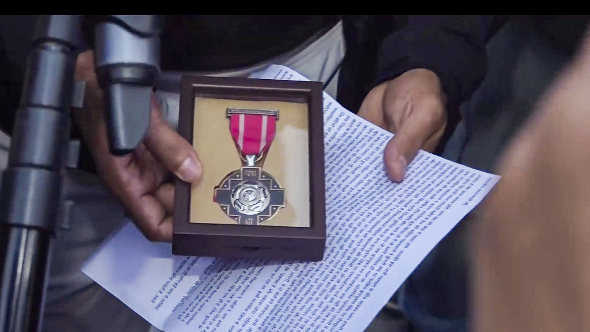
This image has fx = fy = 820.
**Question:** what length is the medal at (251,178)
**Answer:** 9.1 centimeters

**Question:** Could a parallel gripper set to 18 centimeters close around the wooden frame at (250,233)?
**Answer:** yes

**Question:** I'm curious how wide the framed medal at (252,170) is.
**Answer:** 11.6 centimeters

